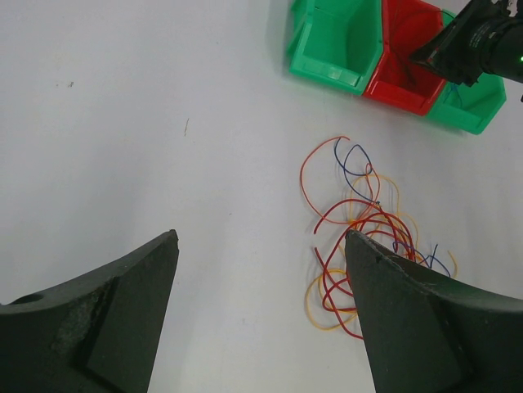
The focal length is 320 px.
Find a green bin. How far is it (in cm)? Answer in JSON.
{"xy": [335, 49], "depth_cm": 53.0}
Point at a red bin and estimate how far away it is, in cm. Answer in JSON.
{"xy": [405, 37], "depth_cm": 56.7}
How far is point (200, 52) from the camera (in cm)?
44.5
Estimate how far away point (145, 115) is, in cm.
39.3
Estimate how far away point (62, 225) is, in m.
0.330
